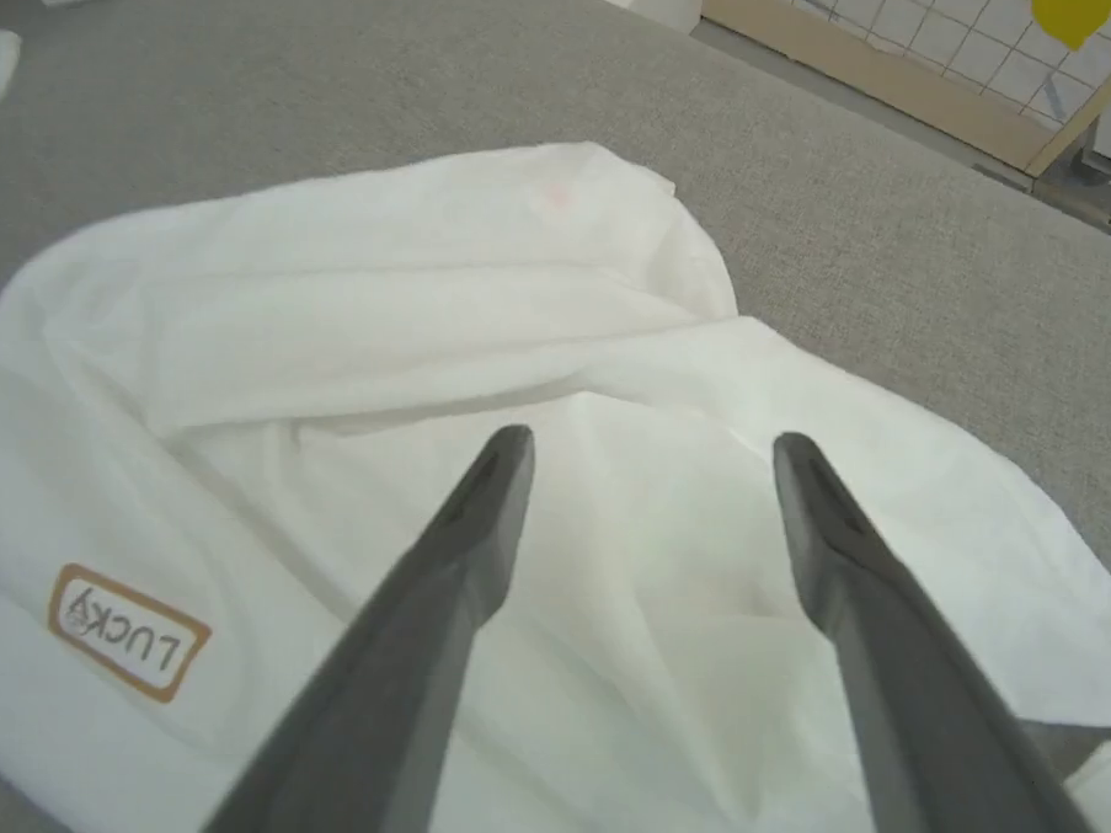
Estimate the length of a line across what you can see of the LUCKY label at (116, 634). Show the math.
Real size: about 2.2 cm
Opposite edges: (100, 663), (141, 593)
Apparent size = sqrt((141 - 100)^2 + (663 - 593)^2) = 81 px
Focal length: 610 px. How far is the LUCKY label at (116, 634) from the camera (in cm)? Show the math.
Depth = focal length * real size / apparent size = 610 * 2.2 / 81 = 16.6 cm
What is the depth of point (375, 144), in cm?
23.2
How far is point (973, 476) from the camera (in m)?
0.189
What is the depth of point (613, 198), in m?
0.223
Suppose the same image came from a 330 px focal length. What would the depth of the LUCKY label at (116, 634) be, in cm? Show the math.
Depth = focal length * real size / apparent size = 330 * 2.2 / 81 = 9.0 cm
